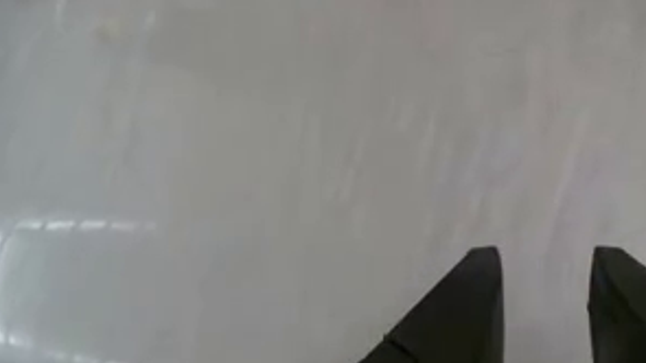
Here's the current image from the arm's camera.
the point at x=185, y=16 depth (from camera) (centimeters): 26.3
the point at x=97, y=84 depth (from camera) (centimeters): 26.8
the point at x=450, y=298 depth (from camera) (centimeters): 8.4
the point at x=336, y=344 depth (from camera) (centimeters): 20.4
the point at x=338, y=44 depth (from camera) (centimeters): 23.5
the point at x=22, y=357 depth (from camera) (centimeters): 24.4
